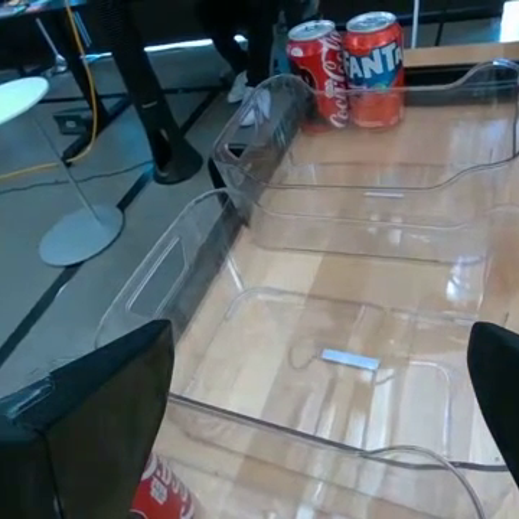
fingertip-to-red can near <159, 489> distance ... 18.3 cm.
